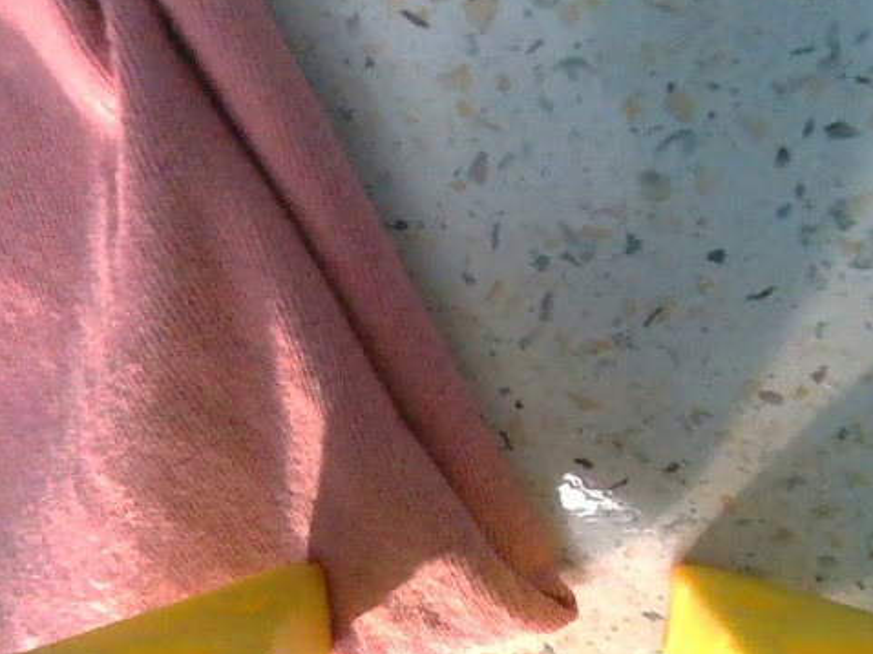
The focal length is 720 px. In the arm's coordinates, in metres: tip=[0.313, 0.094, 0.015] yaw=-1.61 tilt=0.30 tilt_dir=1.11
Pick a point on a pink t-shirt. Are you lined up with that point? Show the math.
Pink t-shirt: pixel (446, 583)
Spot straight below the gripper: (493, 600)
Offset right in the picture ≈ -0.006 m
Offset up in the picture ≈ 0.003 m
Picture right, in the arm's axes = (cos(yaw), sin(yaw)) = (cos(-1.61), sin(-1.61)) = (-0.039, -0.999)
Picture up, in the arm's axes = (-sin(yaw), cos(yaw)) = (0.999, -0.039)
Move = offset right * picture right + offset up * picture up = -0.006 * (-0.039, -0.999) + 0.003 * (0.999, -0.039) = (0.003, 0.006) m
Goal = tip + move = (0.313, 0.094) + (0.003, 0.006) = (0.316, 0.100) m
Distance to move = sqrt(0.003^2 + 0.006^2) = 0.007 m
Lined up (within 0.02 m)? 0.007 < 0.02, so yes
